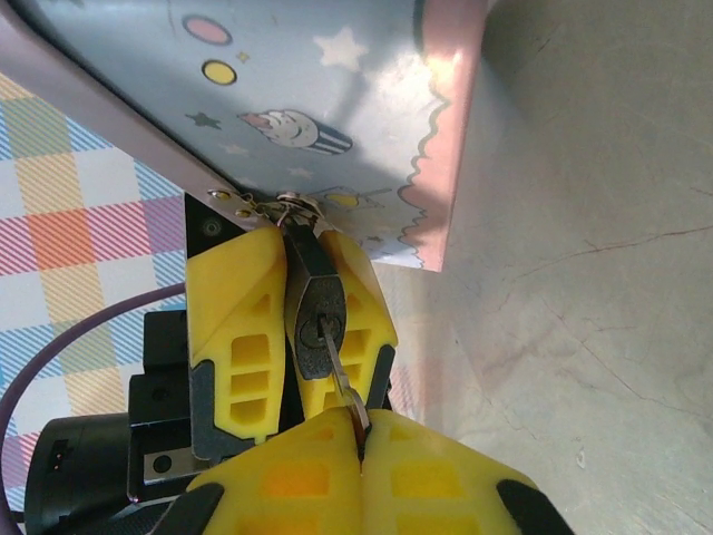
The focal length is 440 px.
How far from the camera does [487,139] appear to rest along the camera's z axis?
223 mm

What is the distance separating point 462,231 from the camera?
0.27 meters

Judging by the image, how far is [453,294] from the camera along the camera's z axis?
0.31 metres

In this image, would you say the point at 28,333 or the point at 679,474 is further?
the point at 28,333

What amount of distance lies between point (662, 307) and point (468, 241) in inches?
5.66

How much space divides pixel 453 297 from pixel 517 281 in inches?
3.76

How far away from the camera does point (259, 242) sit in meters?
0.12

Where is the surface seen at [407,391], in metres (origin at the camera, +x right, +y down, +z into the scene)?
(0.066, 0.145, 0.518)

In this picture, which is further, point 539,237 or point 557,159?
point 539,237

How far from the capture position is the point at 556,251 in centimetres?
17.8

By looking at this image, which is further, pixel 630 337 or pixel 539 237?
pixel 539 237

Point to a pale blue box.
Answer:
[323,89]

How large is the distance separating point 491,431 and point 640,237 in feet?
0.60

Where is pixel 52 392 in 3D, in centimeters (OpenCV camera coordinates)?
(-49.0, 20.4, 71.2)

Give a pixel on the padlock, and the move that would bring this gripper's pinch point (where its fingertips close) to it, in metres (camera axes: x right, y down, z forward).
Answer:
(316,307), offset (-0.010, -0.026, 0.014)

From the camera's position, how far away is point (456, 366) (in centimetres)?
32.7

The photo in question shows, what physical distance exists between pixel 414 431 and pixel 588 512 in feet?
0.51

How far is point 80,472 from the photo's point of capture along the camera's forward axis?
0.20 metres

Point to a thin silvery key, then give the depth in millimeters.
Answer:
(335,357), 110 millimeters

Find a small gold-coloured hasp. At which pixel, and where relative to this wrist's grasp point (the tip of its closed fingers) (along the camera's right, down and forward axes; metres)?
(292, 204), offset (-0.018, -0.054, 0.033)

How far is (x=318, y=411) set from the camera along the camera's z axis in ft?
0.46
